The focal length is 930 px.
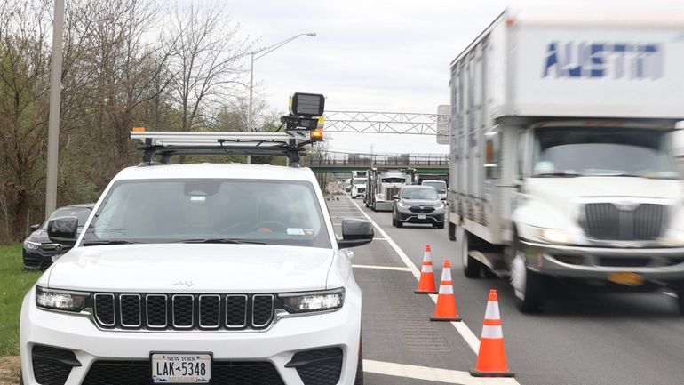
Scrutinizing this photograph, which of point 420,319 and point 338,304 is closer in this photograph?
point 338,304

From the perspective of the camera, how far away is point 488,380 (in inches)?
298

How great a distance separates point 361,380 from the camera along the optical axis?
19.1ft

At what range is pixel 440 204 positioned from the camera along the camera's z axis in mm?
35125

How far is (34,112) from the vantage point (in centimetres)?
2584

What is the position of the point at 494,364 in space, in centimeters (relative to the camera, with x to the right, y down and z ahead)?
(127, 143, 775)

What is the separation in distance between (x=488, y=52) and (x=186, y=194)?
724cm

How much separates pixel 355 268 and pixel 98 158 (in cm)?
1554

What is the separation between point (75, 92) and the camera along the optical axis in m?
26.8

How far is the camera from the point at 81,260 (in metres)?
5.80

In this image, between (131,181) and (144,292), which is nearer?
(144,292)

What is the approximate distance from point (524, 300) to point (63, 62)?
60.0ft

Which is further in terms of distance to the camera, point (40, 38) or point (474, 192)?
point (40, 38)

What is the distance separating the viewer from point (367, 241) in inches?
276

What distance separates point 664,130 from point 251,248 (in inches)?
294

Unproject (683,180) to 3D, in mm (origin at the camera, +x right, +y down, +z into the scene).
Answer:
(4195, -153, 11461)

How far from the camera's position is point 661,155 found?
11727mm

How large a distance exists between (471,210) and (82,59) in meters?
15.2

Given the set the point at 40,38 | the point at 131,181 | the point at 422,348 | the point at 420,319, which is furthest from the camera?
the point at 40,38

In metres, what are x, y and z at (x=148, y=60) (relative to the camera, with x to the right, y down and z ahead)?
(-6.73, -4.58, 32.50)

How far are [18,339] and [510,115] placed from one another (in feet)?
20.9

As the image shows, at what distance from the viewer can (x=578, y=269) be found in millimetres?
10680

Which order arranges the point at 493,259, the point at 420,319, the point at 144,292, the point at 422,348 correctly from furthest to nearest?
the point at 493,259
the point at 420,319
the point at 422,348
the point at 144,292
